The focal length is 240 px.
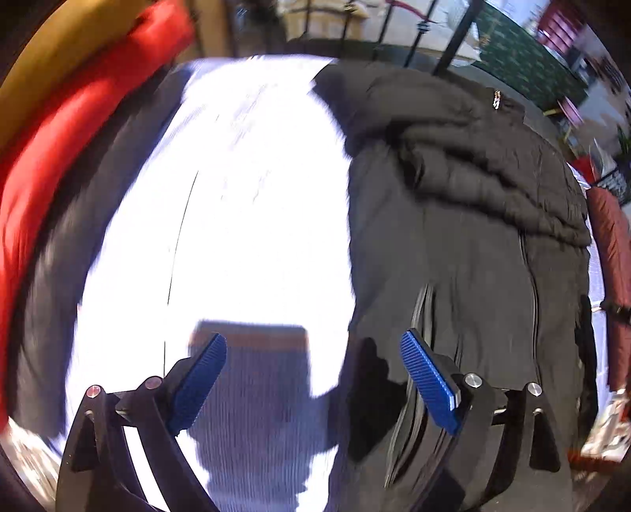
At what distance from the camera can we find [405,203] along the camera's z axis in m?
0.187

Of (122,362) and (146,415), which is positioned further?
(122,362)

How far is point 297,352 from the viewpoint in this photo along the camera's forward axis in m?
0.178

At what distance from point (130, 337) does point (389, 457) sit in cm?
23.8

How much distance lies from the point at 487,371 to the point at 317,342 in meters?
0.154

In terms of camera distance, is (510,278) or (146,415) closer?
(146,415)

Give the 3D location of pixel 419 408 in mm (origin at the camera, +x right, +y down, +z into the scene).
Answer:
(76, 104, 139)

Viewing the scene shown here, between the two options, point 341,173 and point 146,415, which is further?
point 341,173

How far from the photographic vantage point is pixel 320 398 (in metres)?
0.170

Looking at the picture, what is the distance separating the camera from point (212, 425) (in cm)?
15.6

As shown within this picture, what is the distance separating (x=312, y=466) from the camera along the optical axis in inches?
6.06

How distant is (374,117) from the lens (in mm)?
202

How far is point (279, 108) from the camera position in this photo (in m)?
0.241

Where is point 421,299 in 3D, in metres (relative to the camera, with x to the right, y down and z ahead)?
(0.081, 0.027, 0.170)

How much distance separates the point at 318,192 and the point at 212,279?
0.395ft

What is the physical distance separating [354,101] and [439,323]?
23.0cm

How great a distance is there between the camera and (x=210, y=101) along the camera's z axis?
23.8 centimetres
